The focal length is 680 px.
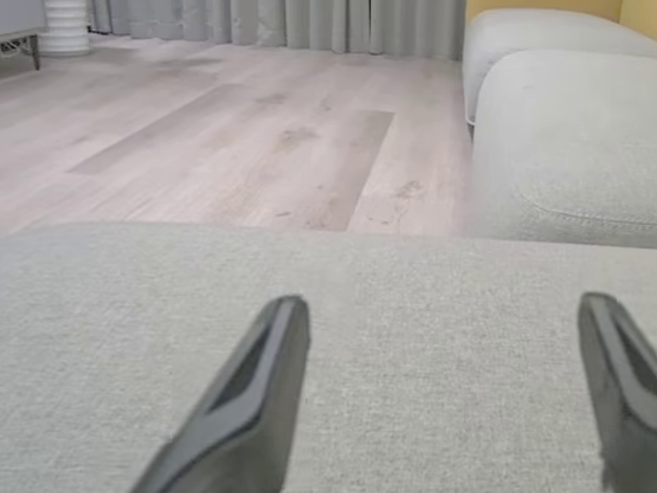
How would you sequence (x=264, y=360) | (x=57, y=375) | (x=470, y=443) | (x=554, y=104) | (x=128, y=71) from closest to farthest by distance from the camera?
1. (x=264, y=360)
2. (x=470, y=443)
3. (x=57, y=375)
4. (x=554, y=104)
5. (x=128, y=71)

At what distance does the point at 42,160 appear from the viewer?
72.11 inches

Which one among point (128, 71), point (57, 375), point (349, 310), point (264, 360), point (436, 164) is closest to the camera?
point (264, 360)

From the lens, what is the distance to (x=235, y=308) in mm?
364

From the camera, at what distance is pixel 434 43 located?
3584 millimetres

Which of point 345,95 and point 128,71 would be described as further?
point 128,71

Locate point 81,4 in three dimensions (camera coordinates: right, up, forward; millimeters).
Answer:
(-1070, 1063, 3181)

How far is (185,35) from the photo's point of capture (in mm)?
3832

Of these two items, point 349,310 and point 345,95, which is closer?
point 349,310

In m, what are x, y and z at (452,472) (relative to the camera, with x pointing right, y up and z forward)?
(0.045, -0.083, 0.243)

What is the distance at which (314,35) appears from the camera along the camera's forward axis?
145.42 inches

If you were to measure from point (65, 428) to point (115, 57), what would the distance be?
322.4 cm

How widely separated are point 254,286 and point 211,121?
1.90m

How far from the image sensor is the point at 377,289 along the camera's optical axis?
381 millimetres

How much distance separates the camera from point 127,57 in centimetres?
326.8

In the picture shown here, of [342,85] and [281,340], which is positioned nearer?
[281,340]

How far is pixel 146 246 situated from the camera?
1.507 feet

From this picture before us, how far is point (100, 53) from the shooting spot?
3.30 m

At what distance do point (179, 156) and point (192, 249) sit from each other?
147.6 centimetres

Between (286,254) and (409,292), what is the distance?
0.314 feet

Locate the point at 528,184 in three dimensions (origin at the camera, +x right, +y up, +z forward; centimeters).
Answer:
(20.8, 6.6, 68.6)

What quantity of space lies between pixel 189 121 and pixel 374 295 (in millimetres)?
1935

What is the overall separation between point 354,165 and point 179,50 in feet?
6.46
